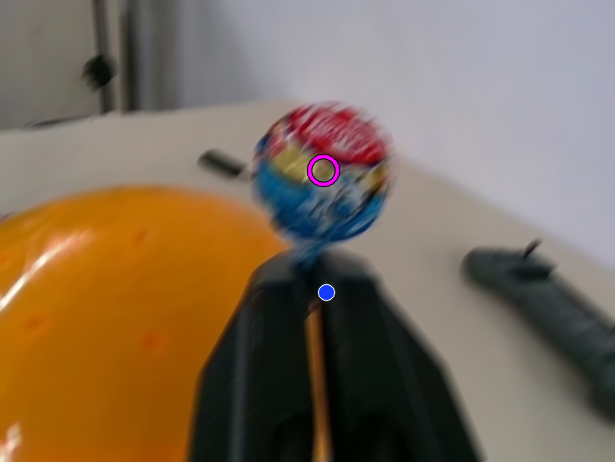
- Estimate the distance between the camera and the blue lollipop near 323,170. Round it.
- 8 cm
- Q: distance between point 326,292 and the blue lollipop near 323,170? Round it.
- 2 cm
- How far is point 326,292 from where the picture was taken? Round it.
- 8 cm
